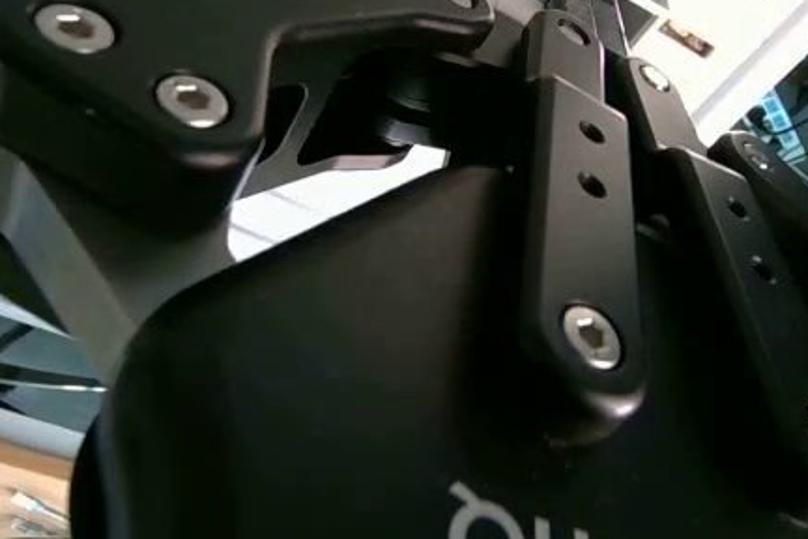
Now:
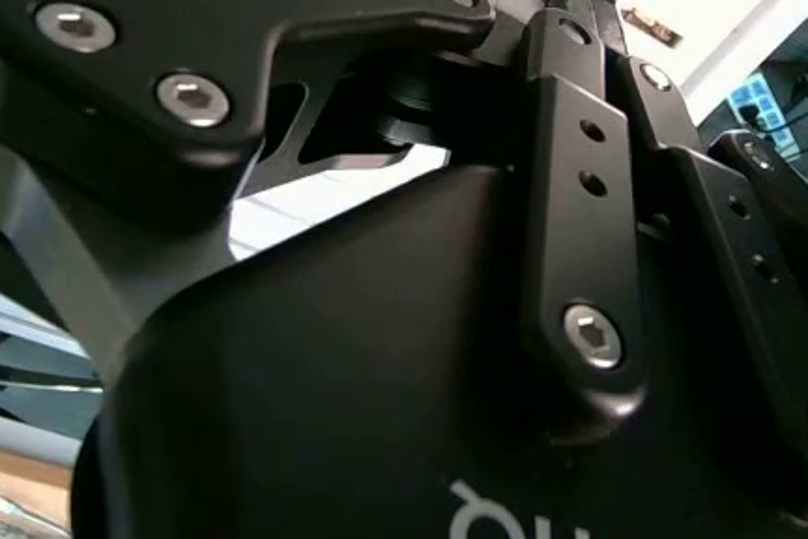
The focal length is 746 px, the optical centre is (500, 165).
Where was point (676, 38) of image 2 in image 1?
[708, 48]
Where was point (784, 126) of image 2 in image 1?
[790, 128]
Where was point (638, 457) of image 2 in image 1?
on the gripper
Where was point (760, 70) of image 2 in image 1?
hidden
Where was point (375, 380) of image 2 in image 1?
on the gripper
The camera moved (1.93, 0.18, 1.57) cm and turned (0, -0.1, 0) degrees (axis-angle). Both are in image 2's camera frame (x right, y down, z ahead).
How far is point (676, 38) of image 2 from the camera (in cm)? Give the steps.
Match in image 1: (708, 48)
Lens distortion: small
Corrected for the turn = (708, 48) rotated by (0, 0.1, 0) degrees = (709, 48)
Shift in x = 709 - 676 = 33 px
Pixels from centre = 709 - 500 = 209 px
Depth = (focal length × move right - pixels from centre × move ahead) / shift = (746 × 1.93 - 209 × 1.57) / 33 = (1439.78 - 328.13) / 33 = 1111.65 / 33 = 33.7 cm
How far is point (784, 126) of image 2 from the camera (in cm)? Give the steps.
Match in image 1: (790, 128)
Lens distortion: small
Corrected for the turn = (790, 128) rotated by (0, 0.1, 0) degrees = (791, 128)
Shift in x = 791 - 784 = 7 px, too small to triangulate
Depth by eye ≈ 131.9 cm
